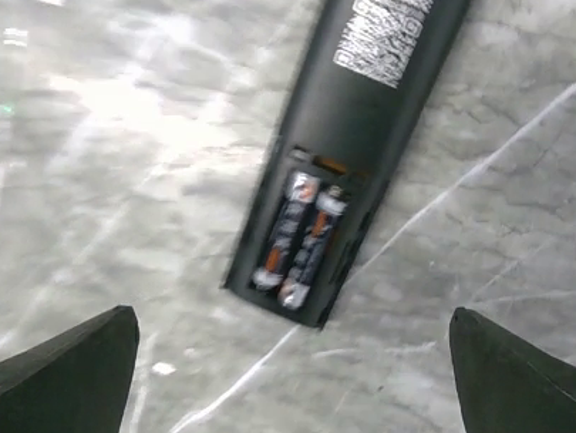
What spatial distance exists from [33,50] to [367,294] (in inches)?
5.66

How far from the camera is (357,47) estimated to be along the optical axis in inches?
6.38

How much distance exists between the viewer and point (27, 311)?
0.769ft

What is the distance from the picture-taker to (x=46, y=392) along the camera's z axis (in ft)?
0.330

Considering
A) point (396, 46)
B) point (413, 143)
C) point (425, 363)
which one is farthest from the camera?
point (425, 363)

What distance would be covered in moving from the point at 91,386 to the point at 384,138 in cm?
10.5

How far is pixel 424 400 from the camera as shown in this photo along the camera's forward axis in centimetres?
20.7

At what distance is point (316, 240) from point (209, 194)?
43 mm

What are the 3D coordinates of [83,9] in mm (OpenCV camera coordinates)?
(-68, -68, 191)

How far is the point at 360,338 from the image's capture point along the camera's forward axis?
20.5 cm

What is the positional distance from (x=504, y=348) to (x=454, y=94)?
0.302 feet

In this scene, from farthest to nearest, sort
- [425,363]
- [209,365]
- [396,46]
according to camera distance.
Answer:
[209,365], [425,363], [396,46]

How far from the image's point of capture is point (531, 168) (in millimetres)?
175

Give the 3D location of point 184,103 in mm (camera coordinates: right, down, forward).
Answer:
(-35, -38, 193)

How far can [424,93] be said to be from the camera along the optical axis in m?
0.164

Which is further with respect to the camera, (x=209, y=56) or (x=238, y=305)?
(x=238, y=305)

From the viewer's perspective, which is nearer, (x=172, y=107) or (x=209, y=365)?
(x=172, y=107)

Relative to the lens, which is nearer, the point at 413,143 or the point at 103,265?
the point at 413,143

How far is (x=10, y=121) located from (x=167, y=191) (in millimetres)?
63

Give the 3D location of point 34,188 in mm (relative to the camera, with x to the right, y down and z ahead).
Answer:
(-96, -10, 216)

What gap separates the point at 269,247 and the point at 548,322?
0.328 feet

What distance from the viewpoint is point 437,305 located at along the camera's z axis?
0.195 metres

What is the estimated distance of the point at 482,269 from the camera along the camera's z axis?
0.187 metres
